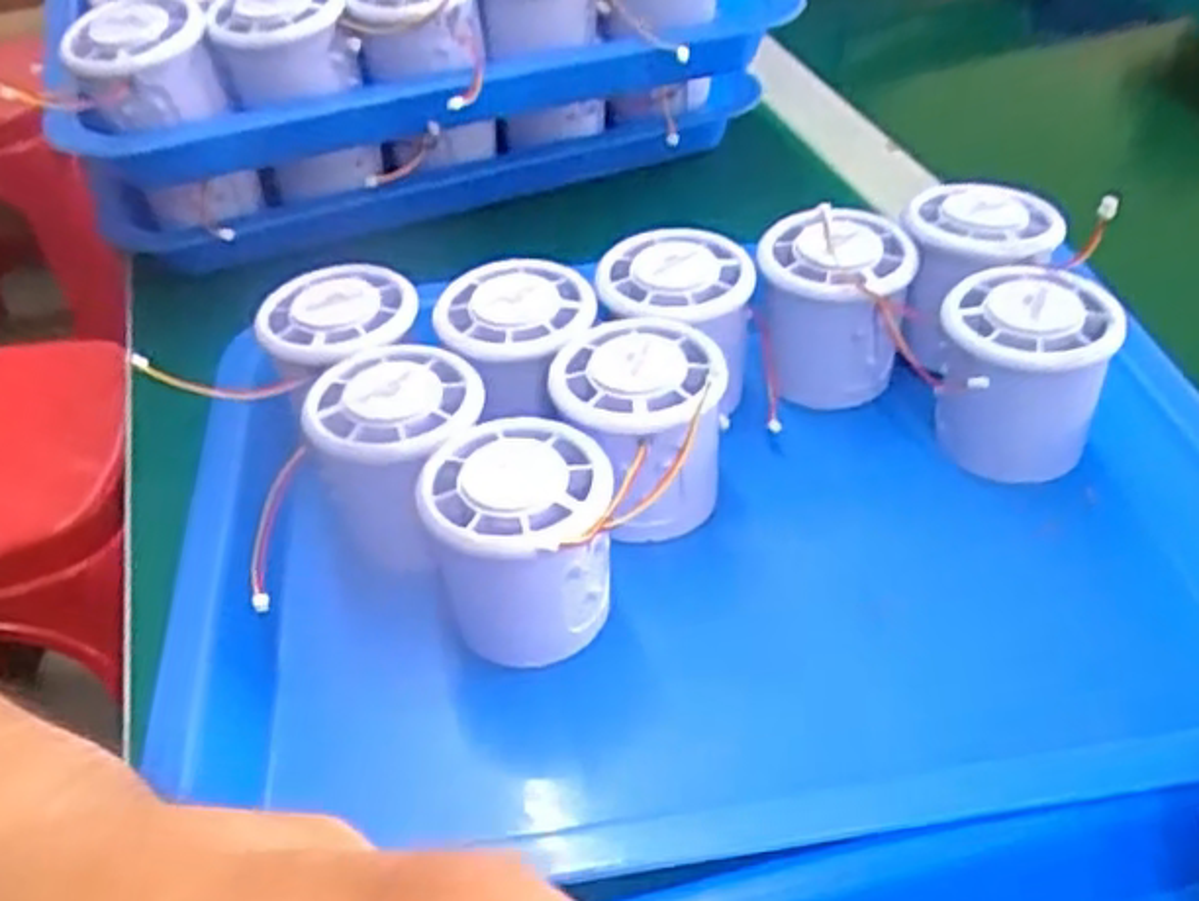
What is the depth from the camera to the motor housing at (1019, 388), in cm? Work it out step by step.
Opposite edges: (1030, 266), (1030, 484)
Physical size across the view ≈ 7.4 cm
Size in the image = 484 − 266 = 218 px
Focal length ≈ 1150 px
Distance from the camera = focal length × physical size / size in the image = 1150 × 7.4 / 218 = 39.0 cm
